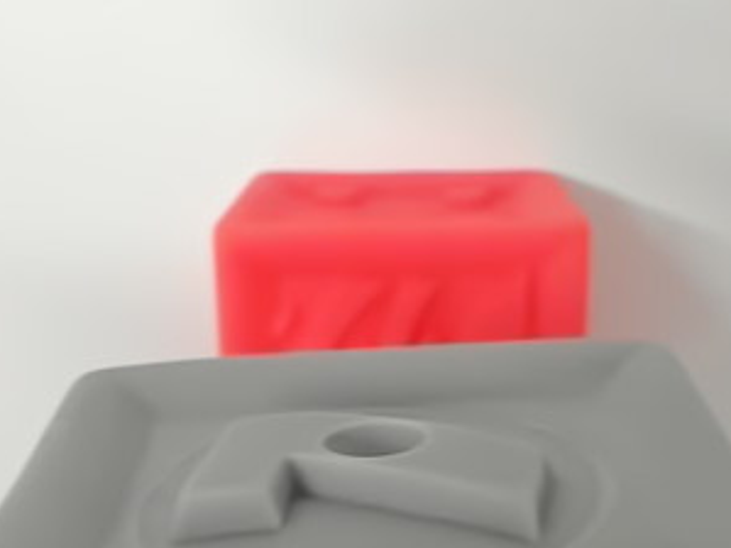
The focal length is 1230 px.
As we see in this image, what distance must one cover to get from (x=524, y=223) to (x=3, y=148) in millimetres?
102

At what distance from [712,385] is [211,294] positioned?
97 millimetres

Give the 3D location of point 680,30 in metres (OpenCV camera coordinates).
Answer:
(0.055, -0.043, 0.219)

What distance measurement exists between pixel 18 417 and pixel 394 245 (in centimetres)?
9.9

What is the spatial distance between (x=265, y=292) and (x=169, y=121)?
0.059 meters

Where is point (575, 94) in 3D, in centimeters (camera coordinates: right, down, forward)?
(3.8, -3.2, 22.3)

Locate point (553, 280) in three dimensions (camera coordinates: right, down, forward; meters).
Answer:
(0.027, 0.001, 0.179)

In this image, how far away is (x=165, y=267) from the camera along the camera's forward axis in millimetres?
232

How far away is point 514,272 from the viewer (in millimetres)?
179

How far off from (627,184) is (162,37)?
0.087 metres

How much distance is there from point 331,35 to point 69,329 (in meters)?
0.073

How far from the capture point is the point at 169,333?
0.235 meters

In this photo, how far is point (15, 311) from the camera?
236 millimetres

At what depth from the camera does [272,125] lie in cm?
22.6

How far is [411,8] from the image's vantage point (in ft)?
0.723

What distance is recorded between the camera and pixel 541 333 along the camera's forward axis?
182mm

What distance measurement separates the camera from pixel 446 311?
0.594 feet

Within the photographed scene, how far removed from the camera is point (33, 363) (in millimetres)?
238
